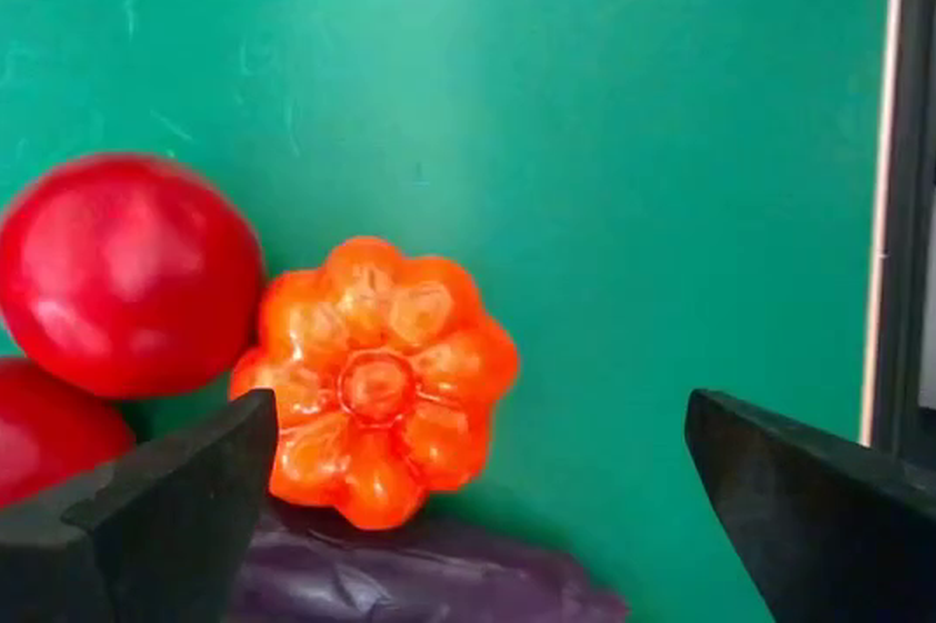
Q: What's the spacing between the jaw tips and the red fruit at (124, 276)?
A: Approx. 9.4 cm
